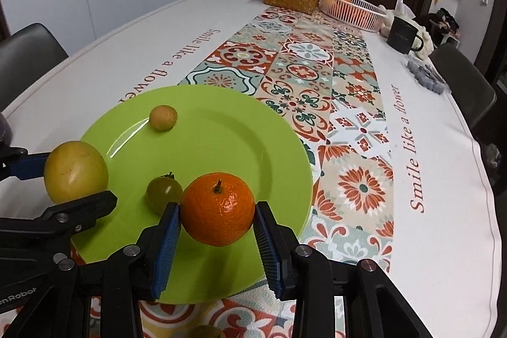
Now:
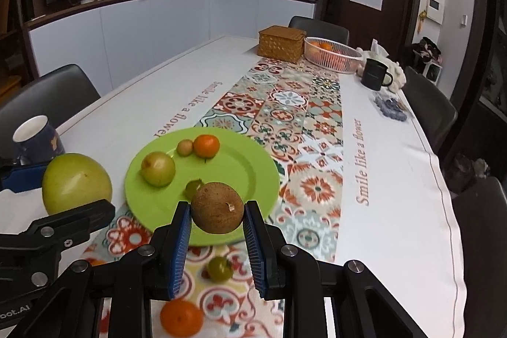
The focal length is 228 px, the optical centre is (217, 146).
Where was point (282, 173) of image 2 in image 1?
[312, 161]
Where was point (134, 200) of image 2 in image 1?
hidden
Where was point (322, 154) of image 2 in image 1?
[363, 130]
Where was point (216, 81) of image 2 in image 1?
[212, 29]
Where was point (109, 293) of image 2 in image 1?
on the gripper
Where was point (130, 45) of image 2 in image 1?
[117, 2]
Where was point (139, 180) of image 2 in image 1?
hidden
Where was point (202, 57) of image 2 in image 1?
[196, 5]
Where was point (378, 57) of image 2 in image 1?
[404, 18]
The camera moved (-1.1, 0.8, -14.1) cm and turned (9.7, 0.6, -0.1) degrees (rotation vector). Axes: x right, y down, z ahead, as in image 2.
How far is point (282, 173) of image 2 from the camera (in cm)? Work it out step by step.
Match in image 1: (312, 161)
Lens distortion: too large to triangulate
Depth by eye ≈ 35.0 cm
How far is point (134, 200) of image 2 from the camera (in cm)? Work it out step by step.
Match in image 1: hidden, so can't triangulate
Depth by eye ≈ 28.1 cm
